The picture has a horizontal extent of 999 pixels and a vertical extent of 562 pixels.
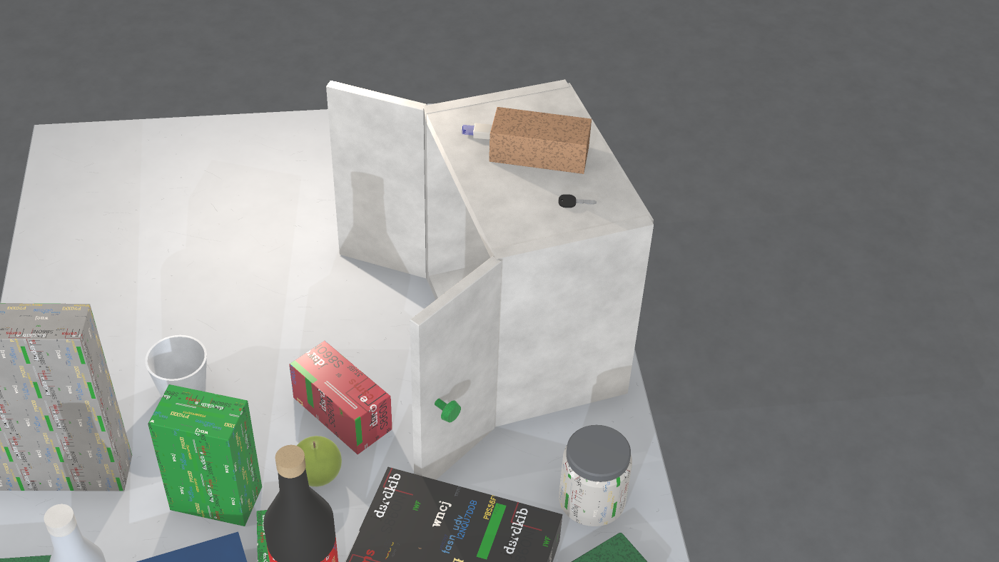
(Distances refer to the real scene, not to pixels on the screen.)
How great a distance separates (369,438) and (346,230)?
0.36 metres

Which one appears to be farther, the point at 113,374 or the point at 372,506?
the point at 113,374

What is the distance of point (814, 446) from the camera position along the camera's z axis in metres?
2.84

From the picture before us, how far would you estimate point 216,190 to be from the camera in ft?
6.85

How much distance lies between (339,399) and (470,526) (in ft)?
0.83

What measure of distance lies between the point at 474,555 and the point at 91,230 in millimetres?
848

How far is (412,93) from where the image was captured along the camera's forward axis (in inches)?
144.13

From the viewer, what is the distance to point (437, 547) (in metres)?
1.57

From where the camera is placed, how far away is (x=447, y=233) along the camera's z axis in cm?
190.0

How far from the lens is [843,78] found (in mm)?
3765

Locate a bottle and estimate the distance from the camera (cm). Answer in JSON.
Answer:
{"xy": [298, 515], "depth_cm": 140.2}

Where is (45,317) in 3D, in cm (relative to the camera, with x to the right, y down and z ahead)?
(-51.5, 4.2, 150.1)

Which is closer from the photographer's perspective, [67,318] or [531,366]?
[67,318]

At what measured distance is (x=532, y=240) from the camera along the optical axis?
157.0 centimetres

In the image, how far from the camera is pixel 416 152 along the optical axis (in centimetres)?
179.4

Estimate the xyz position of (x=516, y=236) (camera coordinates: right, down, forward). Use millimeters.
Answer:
(21, -53, 1575)

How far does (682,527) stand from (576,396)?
39.37 inches

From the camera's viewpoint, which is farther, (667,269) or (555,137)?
(667,269)
